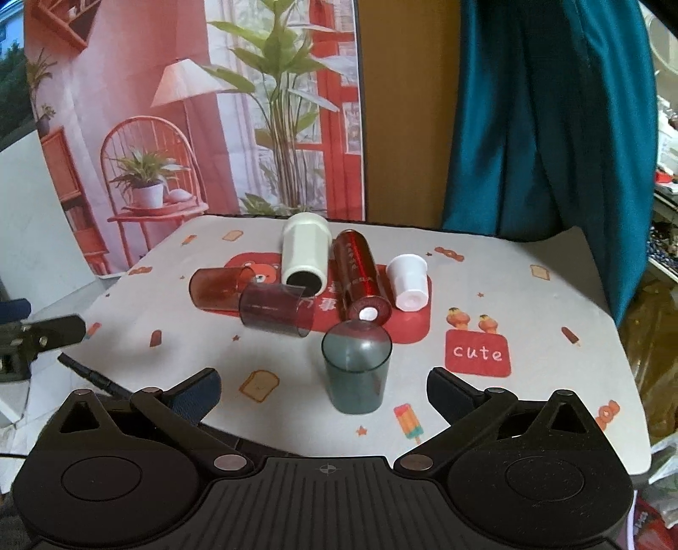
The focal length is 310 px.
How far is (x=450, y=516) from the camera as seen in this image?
0.040 metres

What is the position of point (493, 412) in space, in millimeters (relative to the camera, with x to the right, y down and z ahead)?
(46, 32, 74)

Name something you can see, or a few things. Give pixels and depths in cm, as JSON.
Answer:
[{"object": "table", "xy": [530, 305], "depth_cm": 44.2}, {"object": "purple translucent cup", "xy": [276, 310], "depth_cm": 41.1}, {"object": "grey-green translucent cup", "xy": [357, 370], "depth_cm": 29.0}, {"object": "teal curtain", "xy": [551, 119], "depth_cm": 34.2}, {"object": "small white cup", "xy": [408, 281], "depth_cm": 43.8}, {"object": "red translucent cup", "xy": [215, 288], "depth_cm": 45.7}]

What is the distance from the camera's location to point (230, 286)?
448mm

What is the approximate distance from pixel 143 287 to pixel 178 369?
0.255 meters

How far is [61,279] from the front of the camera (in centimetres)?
134.5

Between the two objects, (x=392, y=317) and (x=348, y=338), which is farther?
(x=392, y=317)

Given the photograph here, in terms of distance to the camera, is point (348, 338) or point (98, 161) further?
point (98, 161)

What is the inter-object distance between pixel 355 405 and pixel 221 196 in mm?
833

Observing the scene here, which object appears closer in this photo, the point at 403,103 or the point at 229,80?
the point at 403,103

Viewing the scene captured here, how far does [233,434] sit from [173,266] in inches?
16.59

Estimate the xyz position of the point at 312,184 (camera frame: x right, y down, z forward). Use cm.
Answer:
(-3.2, -32.0, 87.0)

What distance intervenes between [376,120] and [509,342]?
1.962 ft

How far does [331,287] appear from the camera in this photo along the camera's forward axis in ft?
1.700

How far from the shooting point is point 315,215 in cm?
53.7

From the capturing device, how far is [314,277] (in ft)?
1.536

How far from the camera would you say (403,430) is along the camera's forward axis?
0.320m

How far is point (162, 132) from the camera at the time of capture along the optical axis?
31.01 inches
